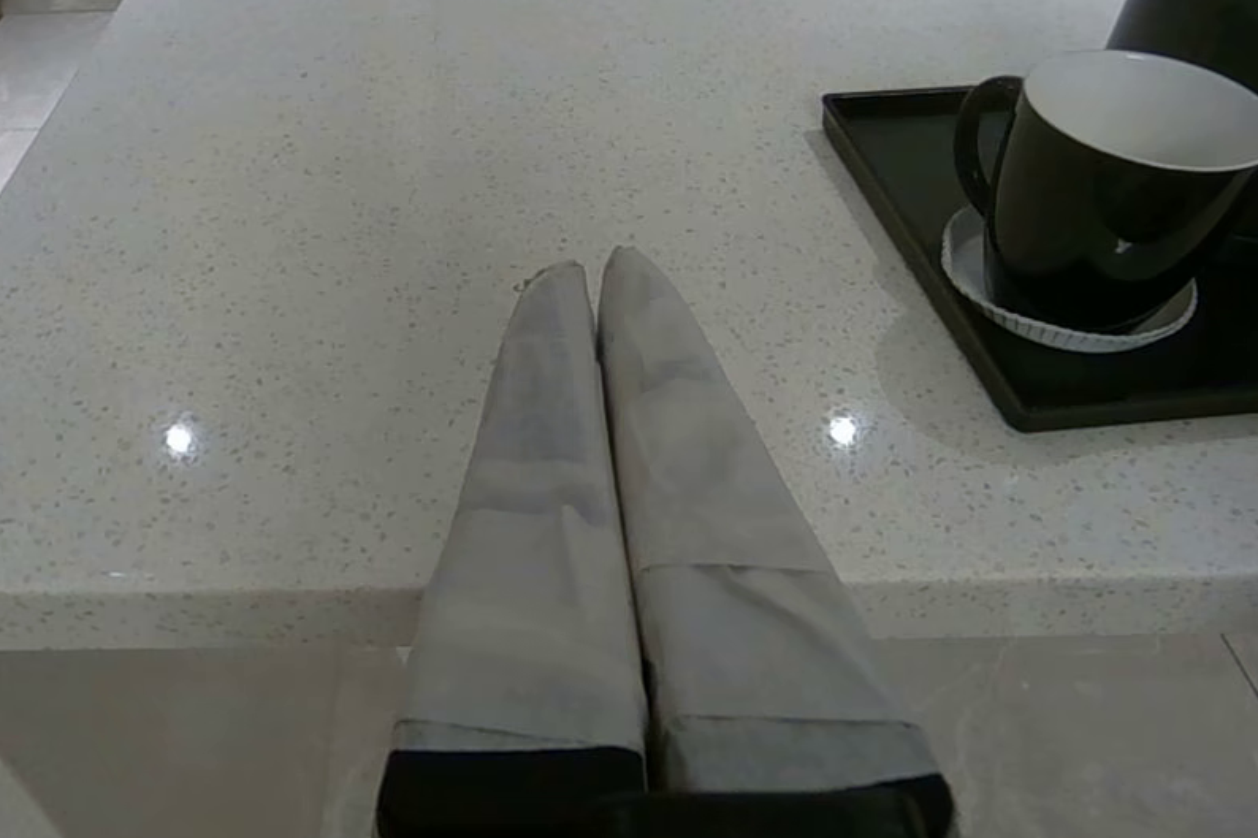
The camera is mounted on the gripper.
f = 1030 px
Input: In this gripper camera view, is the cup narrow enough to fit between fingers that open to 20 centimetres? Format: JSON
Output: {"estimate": true}
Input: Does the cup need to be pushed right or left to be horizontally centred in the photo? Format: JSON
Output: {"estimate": "left"}
